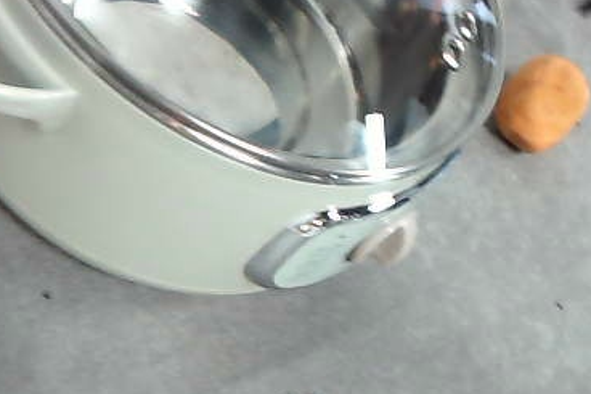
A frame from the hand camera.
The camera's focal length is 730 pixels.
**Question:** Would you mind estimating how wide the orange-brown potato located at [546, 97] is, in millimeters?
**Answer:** Approximately 72 millimeters.

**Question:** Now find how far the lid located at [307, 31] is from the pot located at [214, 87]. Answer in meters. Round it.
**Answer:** It's about 0.06 meters.

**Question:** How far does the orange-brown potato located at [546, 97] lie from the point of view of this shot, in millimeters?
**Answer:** Close to 534 millimeters.

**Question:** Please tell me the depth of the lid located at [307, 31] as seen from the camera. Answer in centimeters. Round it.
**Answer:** 42 centimeters.

